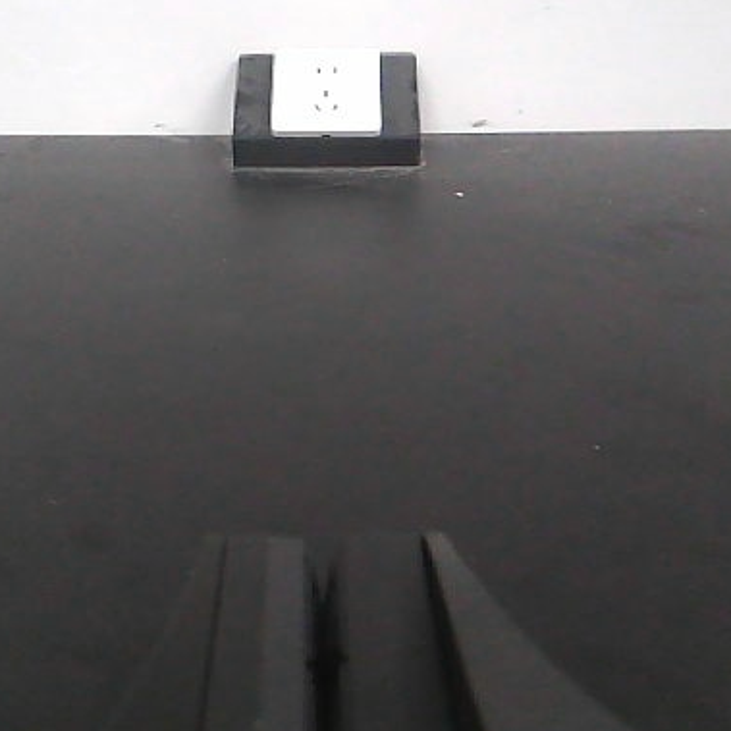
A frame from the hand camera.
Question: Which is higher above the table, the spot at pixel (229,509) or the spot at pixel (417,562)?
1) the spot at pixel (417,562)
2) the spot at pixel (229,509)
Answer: 1)

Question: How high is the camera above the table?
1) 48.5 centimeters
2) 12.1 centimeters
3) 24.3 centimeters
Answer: 3)

